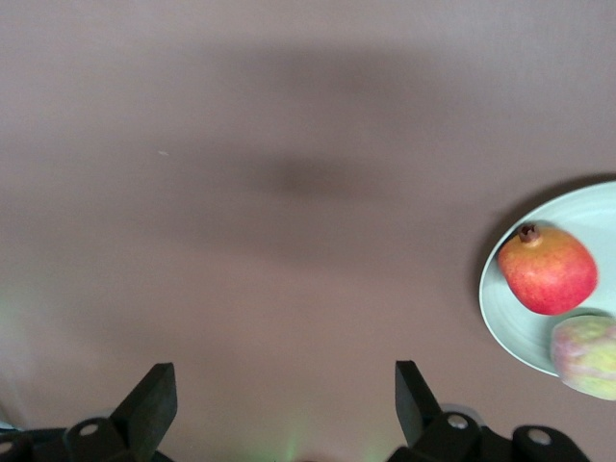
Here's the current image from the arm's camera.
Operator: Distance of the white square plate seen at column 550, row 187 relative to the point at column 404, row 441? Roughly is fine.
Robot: I don't see a white square plate.
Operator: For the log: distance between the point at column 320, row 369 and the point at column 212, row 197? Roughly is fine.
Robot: 283 mm
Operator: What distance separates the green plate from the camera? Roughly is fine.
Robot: 344 mm
